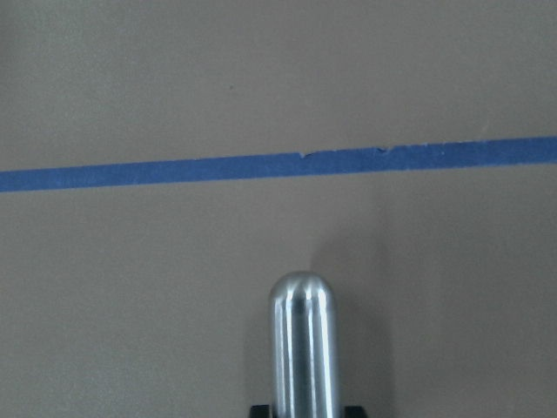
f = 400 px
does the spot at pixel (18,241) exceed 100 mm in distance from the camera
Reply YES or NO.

YES

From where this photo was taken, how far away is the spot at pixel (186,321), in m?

About 0.177 m

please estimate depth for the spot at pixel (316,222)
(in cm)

About 16.6 cm

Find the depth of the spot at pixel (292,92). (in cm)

About 16.7 cm

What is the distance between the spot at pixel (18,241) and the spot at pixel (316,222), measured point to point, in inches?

About 5.6 in

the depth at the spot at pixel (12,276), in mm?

About 193 mm

